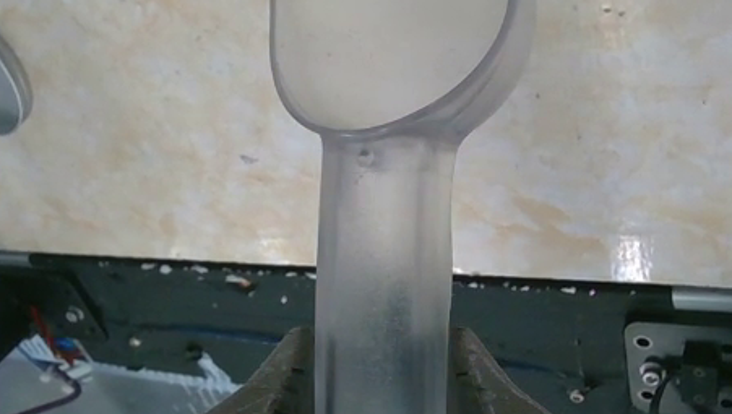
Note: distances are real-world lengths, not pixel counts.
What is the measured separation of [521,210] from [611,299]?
6.8 centimetres

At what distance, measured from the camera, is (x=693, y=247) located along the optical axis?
1.052ft

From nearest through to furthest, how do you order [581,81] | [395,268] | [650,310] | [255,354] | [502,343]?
[395,268], [581,81], [650,310], [502,343], [255,354]

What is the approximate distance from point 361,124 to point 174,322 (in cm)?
44.2

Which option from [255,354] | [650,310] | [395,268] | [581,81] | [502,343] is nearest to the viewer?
[395,268]

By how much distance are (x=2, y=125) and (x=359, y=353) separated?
42.4 cm

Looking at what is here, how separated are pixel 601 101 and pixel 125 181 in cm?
30.6

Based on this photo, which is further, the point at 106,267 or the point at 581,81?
the point at 106,267

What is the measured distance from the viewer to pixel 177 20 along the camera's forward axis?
14.46 inches

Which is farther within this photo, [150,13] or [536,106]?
[150,13]

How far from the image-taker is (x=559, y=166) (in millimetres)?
325

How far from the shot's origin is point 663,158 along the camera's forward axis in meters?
0.302

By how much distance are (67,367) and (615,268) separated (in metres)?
0.522

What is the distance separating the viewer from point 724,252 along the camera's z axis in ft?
1.034

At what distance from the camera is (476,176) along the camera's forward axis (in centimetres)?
34.8

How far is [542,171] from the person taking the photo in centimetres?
33.0

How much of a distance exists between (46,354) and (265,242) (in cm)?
34.5

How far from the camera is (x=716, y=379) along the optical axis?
0.350 metres

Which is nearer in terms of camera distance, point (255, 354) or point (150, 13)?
point (150, 13)

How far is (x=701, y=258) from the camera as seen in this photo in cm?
32.3

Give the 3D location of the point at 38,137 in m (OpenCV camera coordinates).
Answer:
(-0.214, -0.045, 0.473)

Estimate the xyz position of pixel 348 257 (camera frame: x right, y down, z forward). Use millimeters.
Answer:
(-3, 10, 133)

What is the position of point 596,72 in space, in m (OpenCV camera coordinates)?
(0.097, -0.056, 0.291)
